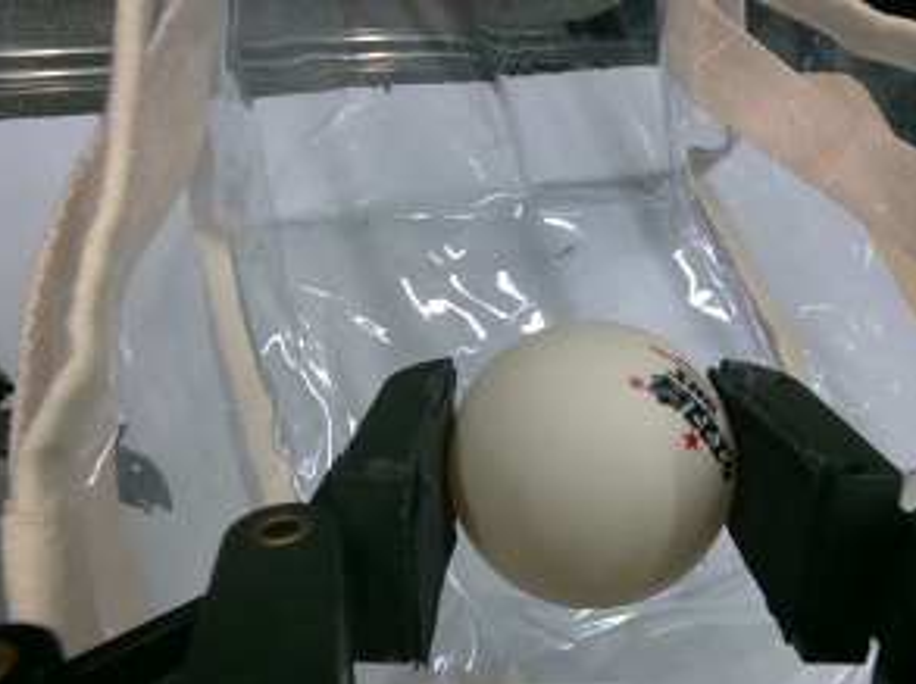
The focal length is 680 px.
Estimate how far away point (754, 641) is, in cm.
27.6
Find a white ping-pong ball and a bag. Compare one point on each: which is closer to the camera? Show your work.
White ping-pong ball: pixel (589, 448), depth ≈ 8.0 cm
Bag: pixel (695, 195), depth ≈ 36.2 cm
Depths: 8.0 < 36.2
Closer to the camera: white ping-pong ball
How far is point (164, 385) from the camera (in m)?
0.258
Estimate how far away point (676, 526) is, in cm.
8.1
